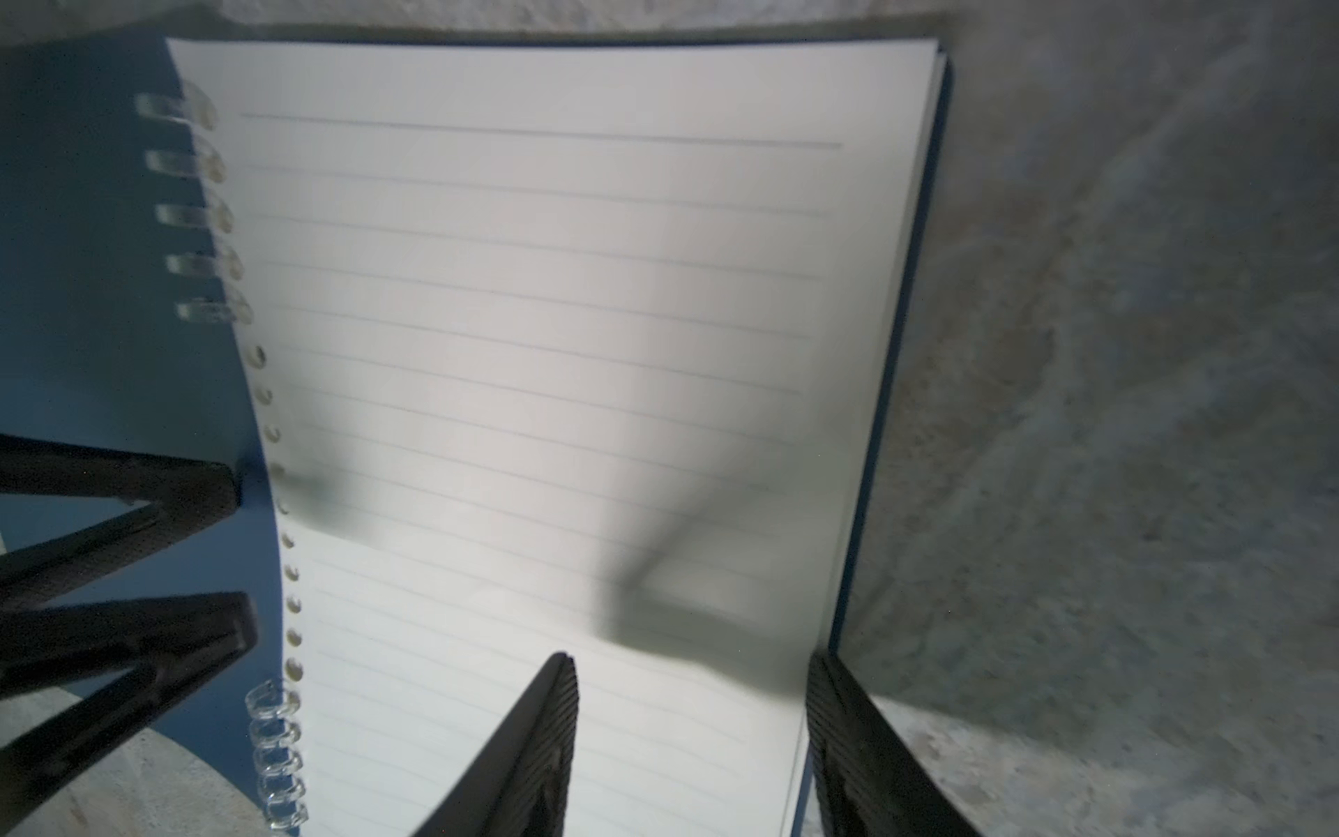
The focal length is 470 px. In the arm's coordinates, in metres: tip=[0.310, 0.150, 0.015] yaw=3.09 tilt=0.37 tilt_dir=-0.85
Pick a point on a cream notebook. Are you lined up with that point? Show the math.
Cream notebook: at (560, 263)
Spot straight below the gripper: (697, 635)
Error right in the picture ≈ -0.026 m
Error up in the picture ≈ 0.077 m
Picture right, in the arm's axes = (cos(yaw), sin(yaw)) = (cos(3.09), sin(3.09)) = (-0.999, 0.052)
Picture up, in the arm's axes = (-sin(yaw), cos(yaw)) = (-0.052, -0.999)
Move = error right · picture right + error up · picture up = -0.026 · (-0.999, 0.052) + 0.077 · (-0.052, -0.999) = (0.022, -0.078) m
Target = tip + move = (0.310, 0.150) + (0.022, -0.078) = (0.332, 0.072) m
Distance to move = √(0.022² + (-0.078)²) = 0.081 m
Lined up (within 0.02 m)? 0.081 ≥ 0.02, so no
